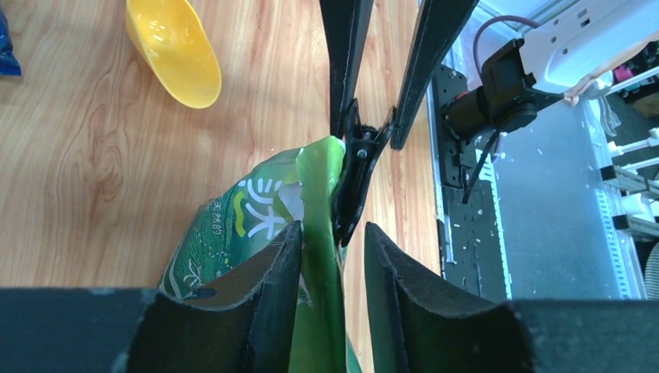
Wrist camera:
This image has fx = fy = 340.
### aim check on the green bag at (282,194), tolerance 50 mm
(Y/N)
Y

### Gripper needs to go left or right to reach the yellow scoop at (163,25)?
left

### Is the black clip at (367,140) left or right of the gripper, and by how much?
16 mm to the right

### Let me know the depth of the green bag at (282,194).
166 mm

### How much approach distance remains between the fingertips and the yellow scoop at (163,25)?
223 mm

